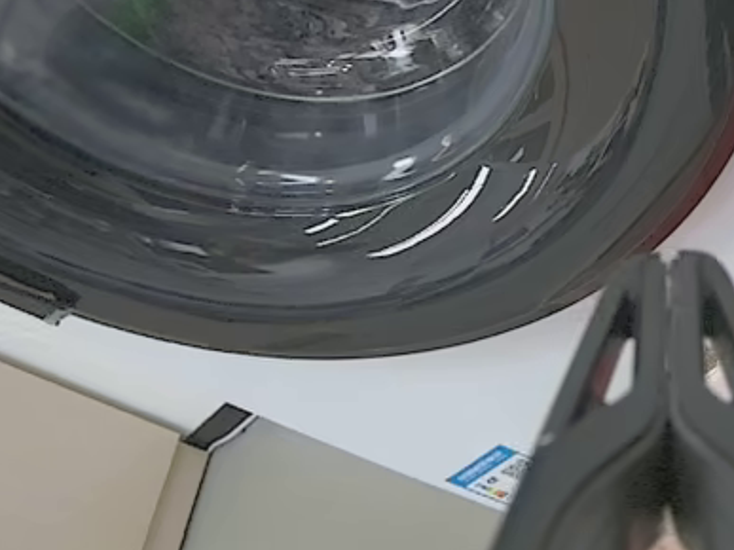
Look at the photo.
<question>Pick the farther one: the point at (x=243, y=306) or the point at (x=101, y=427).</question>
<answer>point at (x=101, y=427)</answer>
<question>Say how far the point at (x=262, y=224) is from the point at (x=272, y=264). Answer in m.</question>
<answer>0.024</answer>
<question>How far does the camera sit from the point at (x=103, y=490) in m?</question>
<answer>1.931</answer>
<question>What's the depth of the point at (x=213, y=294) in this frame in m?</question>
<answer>0.600</answer>
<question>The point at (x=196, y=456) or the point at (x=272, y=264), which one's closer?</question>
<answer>point at (x=272, y=264)</answer>
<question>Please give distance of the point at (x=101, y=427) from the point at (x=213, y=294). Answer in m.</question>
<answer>1.460</answer>
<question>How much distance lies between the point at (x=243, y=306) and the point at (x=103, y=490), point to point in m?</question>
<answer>1.433</answer>
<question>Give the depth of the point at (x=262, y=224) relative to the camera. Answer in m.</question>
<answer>0.574</answer>
